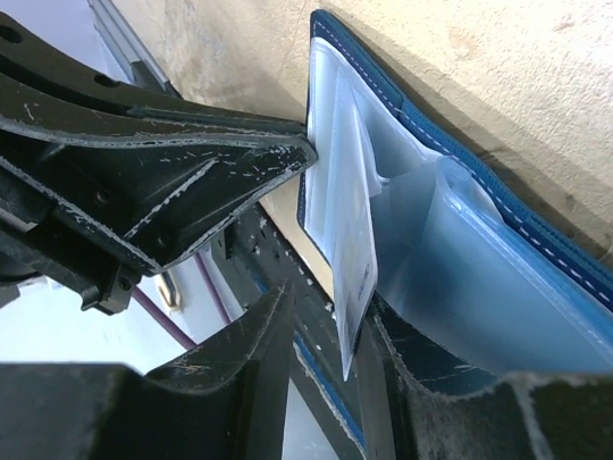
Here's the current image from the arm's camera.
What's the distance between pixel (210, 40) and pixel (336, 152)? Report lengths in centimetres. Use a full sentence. The segment joining pixel (210, 40) and pixel (336, 152) has a length of 13.3 cm.
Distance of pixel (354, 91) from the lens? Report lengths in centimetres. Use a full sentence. In this image, the depth of pixel (354, 91) is roughly 13.6 cm.
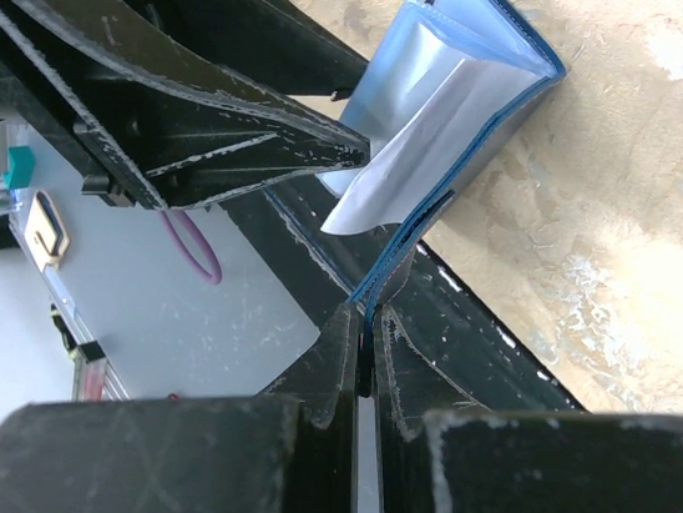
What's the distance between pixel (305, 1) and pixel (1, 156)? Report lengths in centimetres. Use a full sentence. The segment joining pixel (305, 1) and pixel (1, 156) has a length of 70.3 cm.
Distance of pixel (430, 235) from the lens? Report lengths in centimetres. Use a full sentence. In this image, the depth of pixel (430, 235) is roughly 26.9 cm.
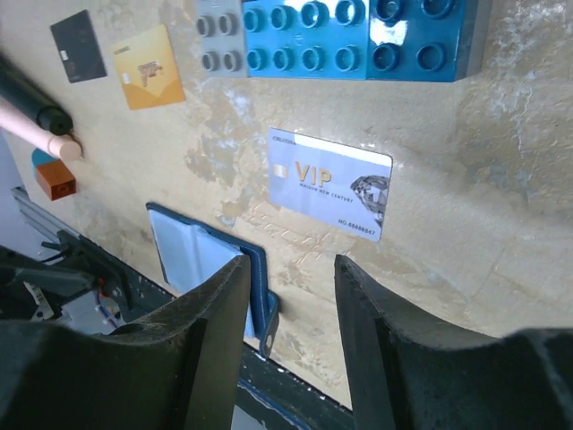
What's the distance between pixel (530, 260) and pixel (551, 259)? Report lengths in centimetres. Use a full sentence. The segment joining pixel (530, 260) and pixel (551, 259) has a length of 0.8 cm.
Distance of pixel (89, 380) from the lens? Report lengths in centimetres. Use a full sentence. In this image, the depth of pixel (89, 380) is roughly 4.3 cm.
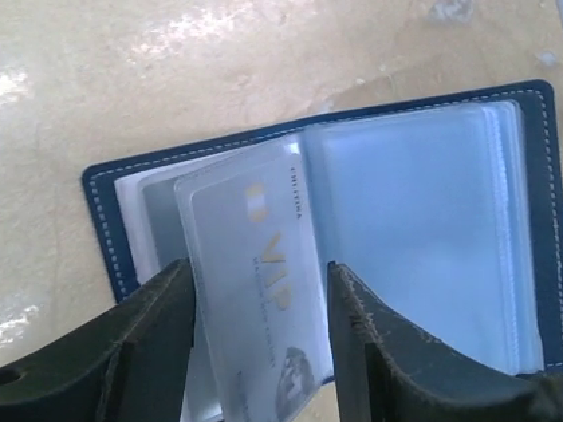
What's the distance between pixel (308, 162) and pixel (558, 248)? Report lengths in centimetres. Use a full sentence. The segment joining pixel (308, 162) and pixel (558, 248) has a length of 8.8 cm.
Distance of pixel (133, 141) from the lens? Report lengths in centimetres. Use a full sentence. In this image, the depth of pixel (133, 141) is roughly 17.3 cm.
